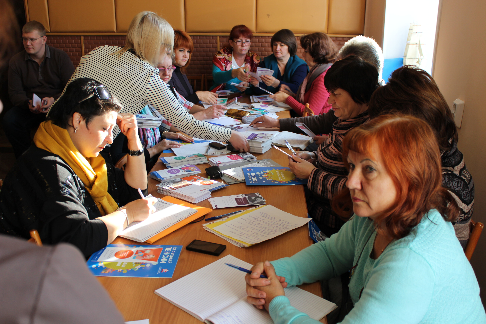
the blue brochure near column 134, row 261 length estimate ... 0.23 metres
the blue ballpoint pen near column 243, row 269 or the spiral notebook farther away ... the spiral notebook
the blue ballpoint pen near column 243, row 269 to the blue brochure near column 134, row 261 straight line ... 0.27 metres
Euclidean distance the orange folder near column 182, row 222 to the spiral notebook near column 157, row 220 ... 0.07 metres
